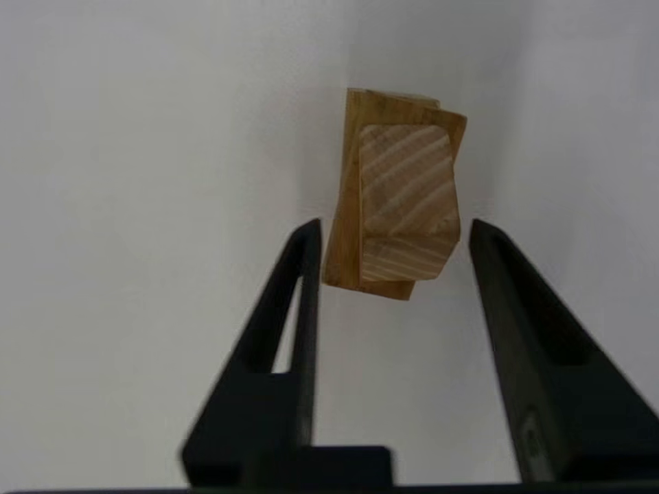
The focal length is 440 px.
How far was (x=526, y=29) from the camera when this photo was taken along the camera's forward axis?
147mm

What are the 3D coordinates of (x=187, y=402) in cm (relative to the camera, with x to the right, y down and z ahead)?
(-6.6, 7.3, 21.3)

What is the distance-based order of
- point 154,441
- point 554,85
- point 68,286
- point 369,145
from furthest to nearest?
point 154,441, point 68,286, point 554,85, point 369,145

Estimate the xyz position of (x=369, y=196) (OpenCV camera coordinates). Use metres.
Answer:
(0.010, -0.012, 0.108)

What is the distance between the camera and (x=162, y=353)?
203mm

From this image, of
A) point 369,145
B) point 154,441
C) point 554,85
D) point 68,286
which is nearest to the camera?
point 369,145

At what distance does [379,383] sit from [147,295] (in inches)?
4.30

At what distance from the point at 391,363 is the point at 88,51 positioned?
168 millimetres

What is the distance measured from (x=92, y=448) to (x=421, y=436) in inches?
6.40

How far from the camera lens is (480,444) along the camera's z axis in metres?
0.215

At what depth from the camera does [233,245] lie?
18.2 centimetres

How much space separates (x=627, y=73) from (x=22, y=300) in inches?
10.02

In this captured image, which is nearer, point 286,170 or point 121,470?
point 286,170

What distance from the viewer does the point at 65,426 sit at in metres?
0.222

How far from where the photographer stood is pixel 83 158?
6.81 inches

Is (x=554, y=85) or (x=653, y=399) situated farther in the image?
(x=653, y=399)

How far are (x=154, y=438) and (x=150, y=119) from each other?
15.2 centimetres

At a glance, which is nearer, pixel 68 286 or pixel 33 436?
pixel 68 286

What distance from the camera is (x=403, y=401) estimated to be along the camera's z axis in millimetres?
207

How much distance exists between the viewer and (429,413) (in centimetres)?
20.9

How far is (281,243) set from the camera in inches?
7.11

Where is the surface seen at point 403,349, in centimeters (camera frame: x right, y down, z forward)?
(3.4, 4.6, 19.6)

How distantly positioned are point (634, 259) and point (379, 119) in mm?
134
